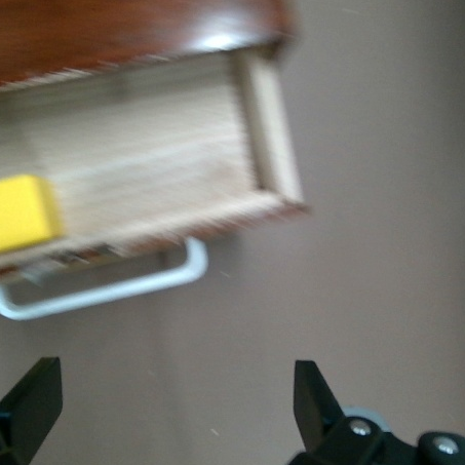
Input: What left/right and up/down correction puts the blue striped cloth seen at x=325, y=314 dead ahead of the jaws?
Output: Not in this picture.
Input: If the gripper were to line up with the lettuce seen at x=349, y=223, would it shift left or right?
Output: Can't see any lettuce.
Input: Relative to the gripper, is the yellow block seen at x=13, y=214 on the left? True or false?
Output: True.
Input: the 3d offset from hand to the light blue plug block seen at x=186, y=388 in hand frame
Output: Not visible.
